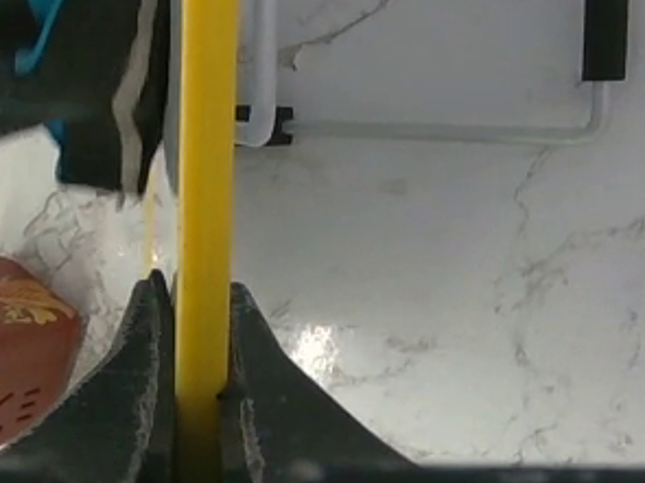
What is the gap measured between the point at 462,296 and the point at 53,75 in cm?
15.4

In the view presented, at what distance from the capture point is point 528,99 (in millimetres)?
249

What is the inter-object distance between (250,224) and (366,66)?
6.9 centimetres

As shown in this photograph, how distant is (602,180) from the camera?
0.241 m

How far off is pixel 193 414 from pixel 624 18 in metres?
0.179

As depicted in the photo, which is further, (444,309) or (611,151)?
(444,309)

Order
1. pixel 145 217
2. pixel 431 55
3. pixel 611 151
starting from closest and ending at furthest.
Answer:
pixel 611 151 < pixel 431 55 < pixel 145 217

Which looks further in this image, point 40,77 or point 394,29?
point 394,29

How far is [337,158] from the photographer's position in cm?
28.1

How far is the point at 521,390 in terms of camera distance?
0.849 feet

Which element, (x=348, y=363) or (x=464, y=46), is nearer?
(x=464, y=46)

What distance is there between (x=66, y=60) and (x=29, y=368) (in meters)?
0.210

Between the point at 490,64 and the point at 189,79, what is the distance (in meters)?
0.179

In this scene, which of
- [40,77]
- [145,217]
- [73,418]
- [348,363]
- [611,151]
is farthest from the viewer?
[145,217]

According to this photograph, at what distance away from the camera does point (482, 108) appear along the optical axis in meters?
0.255

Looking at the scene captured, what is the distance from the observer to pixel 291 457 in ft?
0.257

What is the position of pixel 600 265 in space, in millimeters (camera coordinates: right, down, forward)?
(75, 6, 244)

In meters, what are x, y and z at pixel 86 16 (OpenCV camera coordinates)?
(-0.042, -0.040, 0.146)

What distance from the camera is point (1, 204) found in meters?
0.367

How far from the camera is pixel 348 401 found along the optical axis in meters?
0.288

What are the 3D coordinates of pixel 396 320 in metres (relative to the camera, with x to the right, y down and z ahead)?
(0.023, 0.024, 0.276)

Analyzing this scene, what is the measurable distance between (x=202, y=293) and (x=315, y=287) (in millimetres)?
196

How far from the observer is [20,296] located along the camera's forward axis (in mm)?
337
